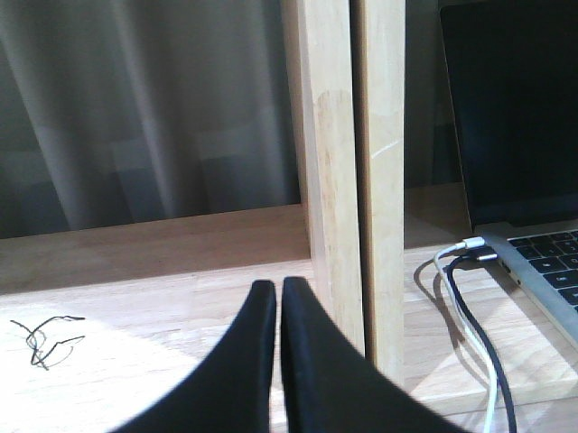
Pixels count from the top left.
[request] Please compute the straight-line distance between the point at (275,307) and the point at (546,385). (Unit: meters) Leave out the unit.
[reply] 0.271
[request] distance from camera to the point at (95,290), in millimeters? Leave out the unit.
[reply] 445
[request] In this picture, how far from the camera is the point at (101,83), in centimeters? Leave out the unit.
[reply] 55.9
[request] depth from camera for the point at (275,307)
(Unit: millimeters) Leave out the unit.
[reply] 101
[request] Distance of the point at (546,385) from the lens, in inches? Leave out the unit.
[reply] 11.3
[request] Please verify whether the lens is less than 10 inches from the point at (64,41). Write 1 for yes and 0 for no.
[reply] 0
